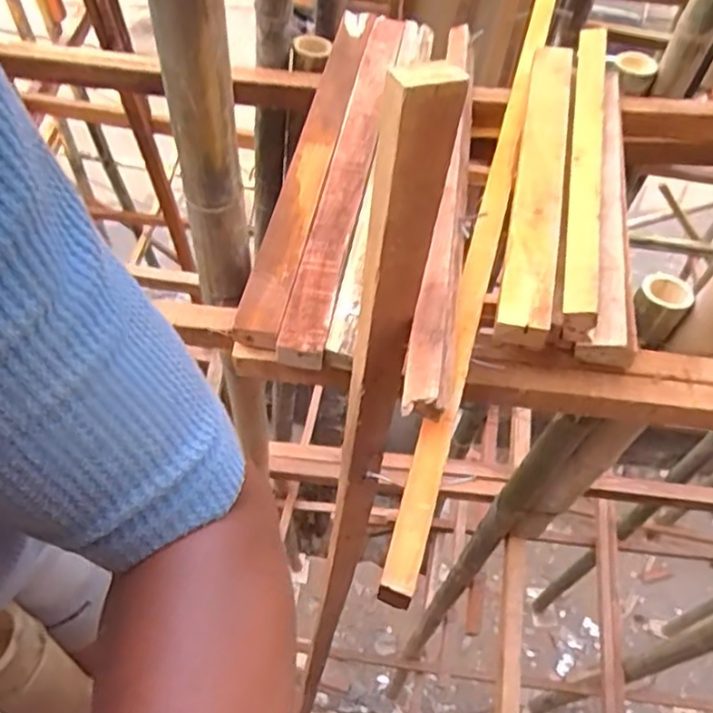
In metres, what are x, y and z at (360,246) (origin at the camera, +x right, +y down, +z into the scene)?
(0.006, -0.150, 0.897)

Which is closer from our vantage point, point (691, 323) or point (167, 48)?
point (167, 48)

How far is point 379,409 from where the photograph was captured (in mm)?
834

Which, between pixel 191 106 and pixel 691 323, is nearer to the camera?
pixel 191 106

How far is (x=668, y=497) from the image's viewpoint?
1.572m

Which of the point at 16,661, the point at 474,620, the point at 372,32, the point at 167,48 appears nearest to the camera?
the point at 16,661

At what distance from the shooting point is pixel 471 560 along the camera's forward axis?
6.126 ft

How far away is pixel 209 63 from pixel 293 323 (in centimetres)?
30.9

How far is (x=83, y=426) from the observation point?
0.235 metres

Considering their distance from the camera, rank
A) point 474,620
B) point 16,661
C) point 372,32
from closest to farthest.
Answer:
point 16,661 → point 372,32 → point 474,620

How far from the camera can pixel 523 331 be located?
0.757 metres

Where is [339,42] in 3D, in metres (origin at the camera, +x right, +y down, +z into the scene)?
(-0.031, -0.577, 1.210)

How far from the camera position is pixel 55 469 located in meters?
0.235

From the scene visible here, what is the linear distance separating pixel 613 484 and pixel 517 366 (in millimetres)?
873

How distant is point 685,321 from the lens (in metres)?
0.866

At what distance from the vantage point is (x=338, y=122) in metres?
1.065

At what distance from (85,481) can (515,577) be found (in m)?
1.522

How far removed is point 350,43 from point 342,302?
60.3 cm

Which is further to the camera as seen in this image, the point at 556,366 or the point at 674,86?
the point at 674,86

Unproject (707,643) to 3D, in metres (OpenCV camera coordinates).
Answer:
(1.221, 1.000, 2.292)

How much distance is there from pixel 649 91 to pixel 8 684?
1.305m

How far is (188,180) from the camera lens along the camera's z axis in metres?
0.808

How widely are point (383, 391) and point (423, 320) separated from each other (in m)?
0.139
